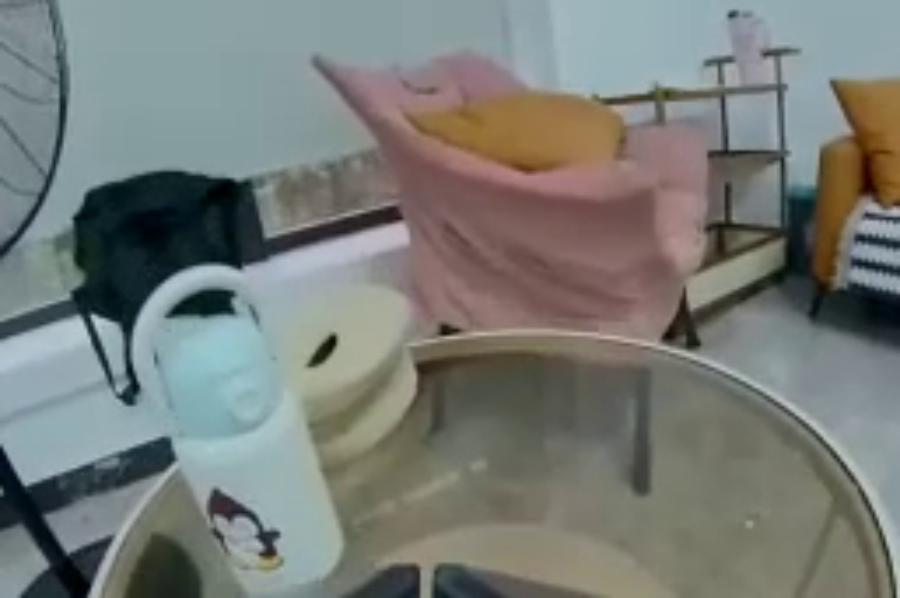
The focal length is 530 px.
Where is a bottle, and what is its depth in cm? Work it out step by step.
Pixel: (246, 459)
Endpoints: (177, 452), (299, 408)
Apparent size = √((299 − 177)² + (452 − 408)²) = 130 px
Physical size ≈ 7.4 cm
Depth = focal length × physical size / apparent size = 530 × 7.4 / 130 = 30.2 cm
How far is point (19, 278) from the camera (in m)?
1.143
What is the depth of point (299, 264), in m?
1.338
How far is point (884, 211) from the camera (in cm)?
108.1
